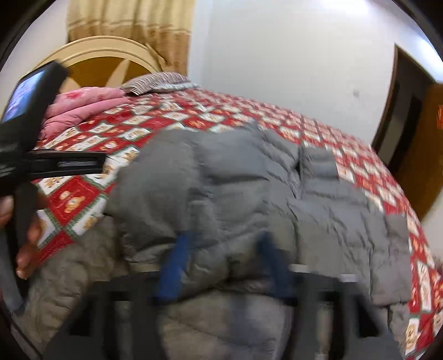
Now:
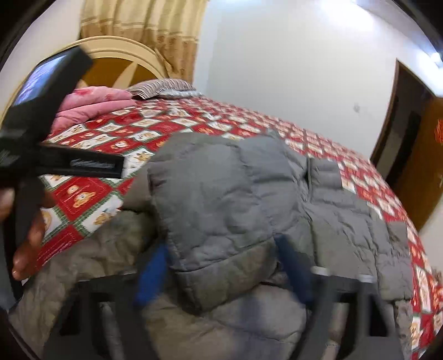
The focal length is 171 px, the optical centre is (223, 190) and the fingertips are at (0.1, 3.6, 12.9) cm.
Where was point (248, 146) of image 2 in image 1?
[213, 142]
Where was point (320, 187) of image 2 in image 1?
[313, 178]
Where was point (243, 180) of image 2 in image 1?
[198, 181]
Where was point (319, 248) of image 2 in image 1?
[300, 250]
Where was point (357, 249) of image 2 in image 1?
[349, 248]
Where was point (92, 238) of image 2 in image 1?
[79, 242]
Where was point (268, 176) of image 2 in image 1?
[231, 177]
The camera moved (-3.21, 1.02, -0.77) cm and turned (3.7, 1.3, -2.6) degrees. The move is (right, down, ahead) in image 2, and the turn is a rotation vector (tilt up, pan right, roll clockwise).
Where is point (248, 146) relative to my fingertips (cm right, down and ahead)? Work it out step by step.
Same point in image 1: (213, 142)
Lens distortion: small
Without the rotation = (213, 142) rotated by (-3.7, -1.3, 2.6) degrees = (211, 153)
Disparity in x = 211 - 248 = -37 px
Pixels from centre = 211 - 223 = -12 px
Depth = (focal length * move right - pixels from centre * move ahead) / disparity = (171 * (-3.21) - (-12) * (-0.77)) / (-37) = (-548.91 - 9.24) / (-37) = -558.15 / (-37) = 15.1 cm
Right of the camera = (x - centre x) * depth / focal length = (248 - 223) * 15.1 / 171 = 2.2 cm
Down from the camera = (y - centre y) * depth / focal length = (146 - 190) * 15.1 / 171 = -3.9 cm
From the fingertips = (right, down, depth) - fingertips = (2.2, -3.9, 15.1) - (0.1, 3.6, 12.9) = (2.1, -7.5, 2.2) cm
Would the fingertips close on that exact spot? no
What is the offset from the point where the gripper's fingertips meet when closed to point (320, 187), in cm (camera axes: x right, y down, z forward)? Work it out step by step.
Same point in image 1: (313, 178)
Lens distortion: too large to triangulate
Estimated depth ~ 30.7 cm
Right of the camera ~ 19.8 cm
Down from the camera ~ -0.6 cm
From the fingertips = (right, down, depth) - fingertips = (19.8, -0.6, 30.7) - (0.1, 3.6, 12.9) = (19.7, -4.2, 17.8) cm
Would the fingertips close on that exact spot? no
